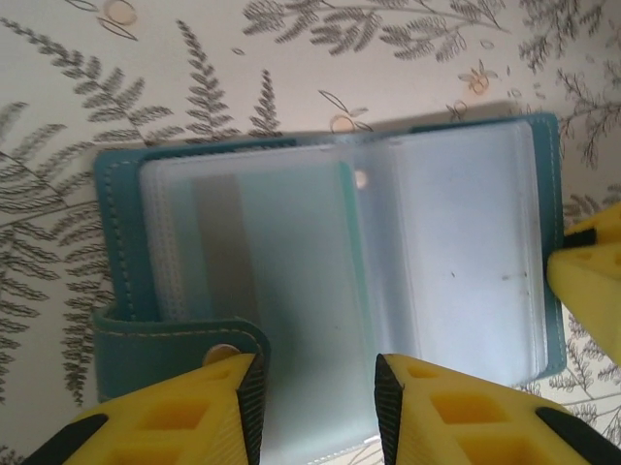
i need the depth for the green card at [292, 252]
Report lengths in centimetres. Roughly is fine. 11 cm
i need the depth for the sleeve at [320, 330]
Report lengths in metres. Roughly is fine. 0.11 m
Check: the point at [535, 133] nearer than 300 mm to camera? yes
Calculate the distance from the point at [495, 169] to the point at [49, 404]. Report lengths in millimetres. 154 mm
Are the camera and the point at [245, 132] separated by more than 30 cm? no
